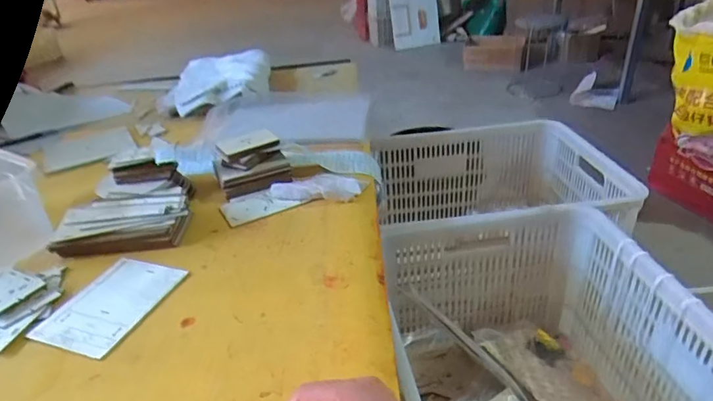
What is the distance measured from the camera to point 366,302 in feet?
1.92

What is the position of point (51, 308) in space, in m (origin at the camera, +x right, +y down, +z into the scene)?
(-0.383, 0.136, 0.610)

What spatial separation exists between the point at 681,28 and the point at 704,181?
2.062 ft

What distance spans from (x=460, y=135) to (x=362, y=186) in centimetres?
56.5

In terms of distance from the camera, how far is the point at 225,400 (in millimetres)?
476

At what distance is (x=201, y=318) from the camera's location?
57.9cm

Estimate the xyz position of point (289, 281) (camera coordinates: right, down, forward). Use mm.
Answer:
(-88, 106, 641)

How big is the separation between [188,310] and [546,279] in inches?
27.85

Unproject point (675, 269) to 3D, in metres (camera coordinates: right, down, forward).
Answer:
(1.321, 0.288, 2.012)

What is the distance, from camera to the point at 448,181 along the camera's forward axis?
1.40 metres

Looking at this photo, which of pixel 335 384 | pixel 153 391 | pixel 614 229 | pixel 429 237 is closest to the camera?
pixel 335 384

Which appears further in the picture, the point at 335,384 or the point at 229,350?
the point at 229,350

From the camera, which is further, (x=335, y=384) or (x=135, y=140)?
(x=135, y=140)

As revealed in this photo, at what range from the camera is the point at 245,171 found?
846 millimetres

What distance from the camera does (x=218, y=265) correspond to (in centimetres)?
68.2

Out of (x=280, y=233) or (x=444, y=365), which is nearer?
(x=280, y=233)

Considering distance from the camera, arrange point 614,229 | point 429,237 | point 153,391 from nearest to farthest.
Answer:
point 153,391
point 614,229
point 429,237

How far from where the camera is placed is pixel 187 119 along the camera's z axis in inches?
51.82

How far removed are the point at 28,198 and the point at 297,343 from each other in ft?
1.61

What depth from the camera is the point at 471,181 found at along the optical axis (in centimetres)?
141.0

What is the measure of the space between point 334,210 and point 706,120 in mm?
1806

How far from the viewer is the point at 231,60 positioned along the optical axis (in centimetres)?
158.4

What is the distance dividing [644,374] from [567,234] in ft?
0.87
